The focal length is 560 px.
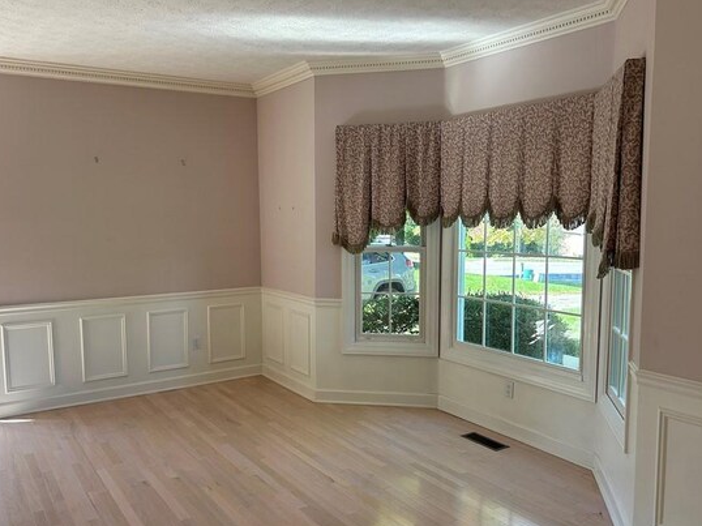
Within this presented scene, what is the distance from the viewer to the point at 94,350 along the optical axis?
186 inches

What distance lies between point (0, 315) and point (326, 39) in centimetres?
324

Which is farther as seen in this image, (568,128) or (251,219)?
(251,219)

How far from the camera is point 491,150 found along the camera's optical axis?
150 inches

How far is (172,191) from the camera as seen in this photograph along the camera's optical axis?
16.4 ft

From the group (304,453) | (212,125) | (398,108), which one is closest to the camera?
(304,453)

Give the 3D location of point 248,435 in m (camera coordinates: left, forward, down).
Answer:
(0.74, 4.00, 1.24)

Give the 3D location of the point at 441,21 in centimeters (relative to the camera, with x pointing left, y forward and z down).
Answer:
(-56, 349, -149)

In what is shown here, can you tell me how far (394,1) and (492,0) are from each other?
21.5 inches

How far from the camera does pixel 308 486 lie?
10.6 ft

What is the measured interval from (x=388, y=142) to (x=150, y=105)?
7.07ft

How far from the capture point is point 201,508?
2972 mm

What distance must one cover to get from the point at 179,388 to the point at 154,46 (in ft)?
9.57

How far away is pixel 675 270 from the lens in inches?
92.6

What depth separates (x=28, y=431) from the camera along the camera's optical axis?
407 centimetres

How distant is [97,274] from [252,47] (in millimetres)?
2290

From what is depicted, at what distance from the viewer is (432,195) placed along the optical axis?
4.22m

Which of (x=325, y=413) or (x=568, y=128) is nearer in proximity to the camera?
(x=568, y=128)

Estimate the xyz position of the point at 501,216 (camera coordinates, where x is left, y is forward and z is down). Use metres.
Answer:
(-1.00, 3.75, -0.31)

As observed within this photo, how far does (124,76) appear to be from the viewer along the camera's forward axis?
4.69 meters

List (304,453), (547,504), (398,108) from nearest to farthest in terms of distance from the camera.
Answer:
(547,504)
(304,453)
(398,108)

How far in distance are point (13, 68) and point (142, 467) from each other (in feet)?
10.4

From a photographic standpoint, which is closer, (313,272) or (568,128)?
(568,128)
